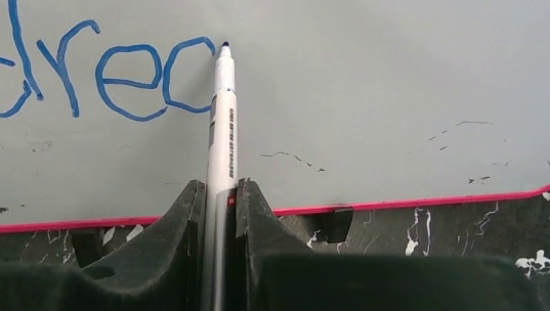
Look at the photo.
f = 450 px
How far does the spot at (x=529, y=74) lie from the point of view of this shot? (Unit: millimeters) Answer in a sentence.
The z-distance from the camera to the spot at (x=529, y=74) is 241 mm.
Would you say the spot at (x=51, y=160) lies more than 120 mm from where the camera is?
Yes
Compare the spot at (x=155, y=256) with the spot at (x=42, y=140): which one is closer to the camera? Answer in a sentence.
The spot at (x=155, y=256) and the spot at (x=42, y=140) differ in depth, and the closer of them is the spot at (x=155, y=256).
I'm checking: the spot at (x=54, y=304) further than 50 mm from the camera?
No
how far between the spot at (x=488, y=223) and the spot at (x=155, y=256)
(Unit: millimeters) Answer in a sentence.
From the spot at (x=488, y=223) to the spot at (x=155, y=256) it is 323 mm.
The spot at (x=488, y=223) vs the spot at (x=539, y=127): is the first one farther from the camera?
Yes
